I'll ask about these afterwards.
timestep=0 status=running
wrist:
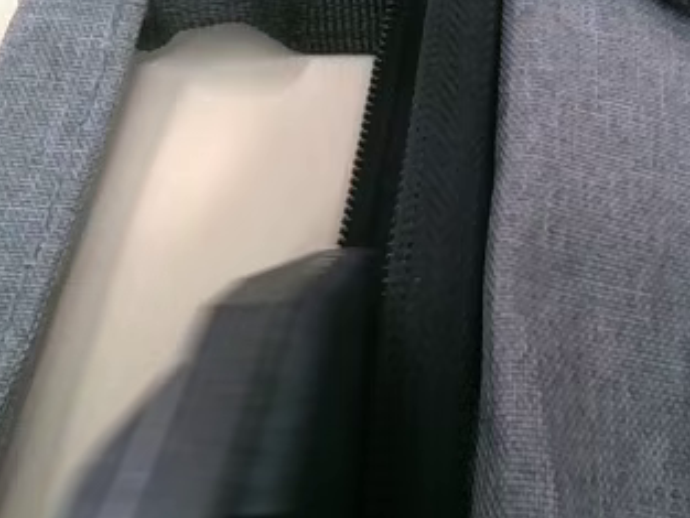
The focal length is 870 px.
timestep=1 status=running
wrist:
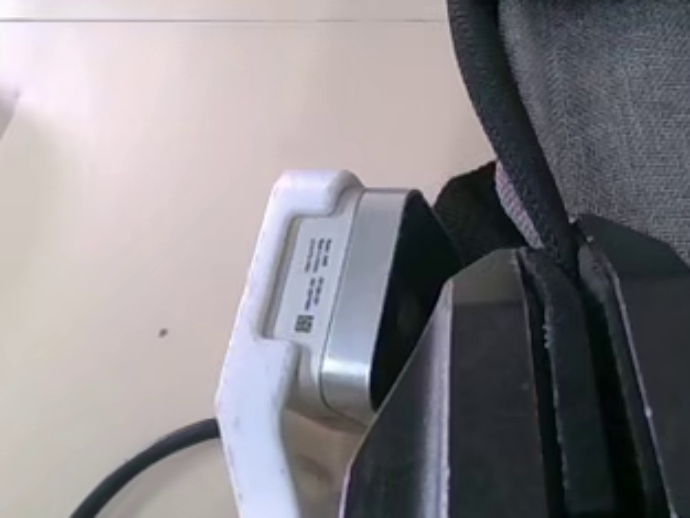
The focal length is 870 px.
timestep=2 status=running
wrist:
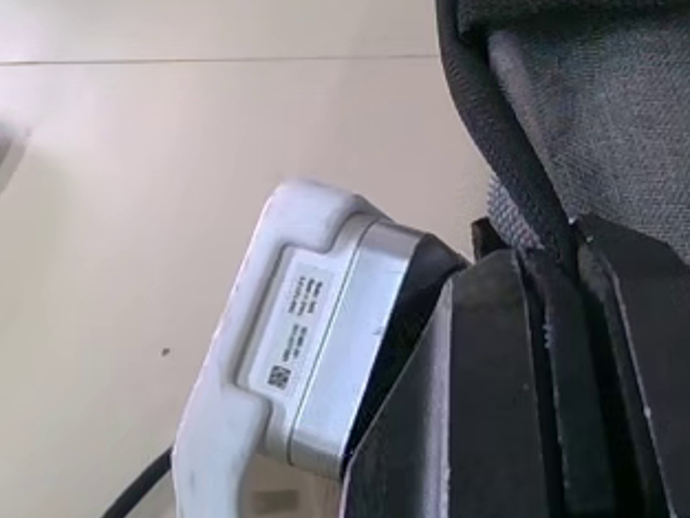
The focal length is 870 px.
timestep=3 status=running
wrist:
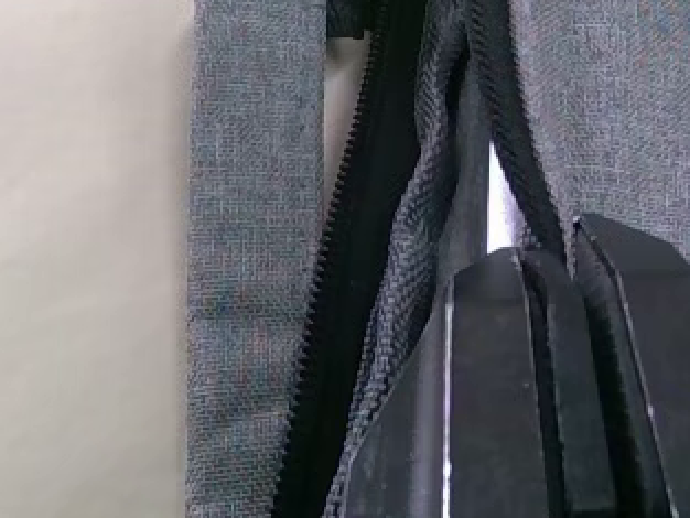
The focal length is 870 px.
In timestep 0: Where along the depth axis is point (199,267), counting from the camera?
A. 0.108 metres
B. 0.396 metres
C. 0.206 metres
A
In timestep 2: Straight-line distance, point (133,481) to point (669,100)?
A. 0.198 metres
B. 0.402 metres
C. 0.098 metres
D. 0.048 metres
A
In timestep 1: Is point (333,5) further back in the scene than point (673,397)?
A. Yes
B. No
A
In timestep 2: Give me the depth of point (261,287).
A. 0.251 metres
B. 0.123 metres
B
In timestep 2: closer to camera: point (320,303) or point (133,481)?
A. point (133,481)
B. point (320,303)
B
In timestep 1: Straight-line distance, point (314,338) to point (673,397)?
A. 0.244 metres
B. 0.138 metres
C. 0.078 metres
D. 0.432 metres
C
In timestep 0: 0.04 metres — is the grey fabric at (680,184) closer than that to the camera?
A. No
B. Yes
A
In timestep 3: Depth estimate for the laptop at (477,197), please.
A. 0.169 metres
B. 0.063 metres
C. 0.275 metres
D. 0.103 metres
D
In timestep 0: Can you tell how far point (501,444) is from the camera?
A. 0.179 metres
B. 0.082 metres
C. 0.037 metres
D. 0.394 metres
B
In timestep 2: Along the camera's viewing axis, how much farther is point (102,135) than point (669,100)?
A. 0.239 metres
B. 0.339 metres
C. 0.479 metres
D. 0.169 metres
A
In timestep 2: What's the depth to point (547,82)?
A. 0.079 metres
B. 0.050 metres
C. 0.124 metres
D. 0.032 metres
C
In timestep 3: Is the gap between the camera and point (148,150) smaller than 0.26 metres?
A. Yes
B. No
A
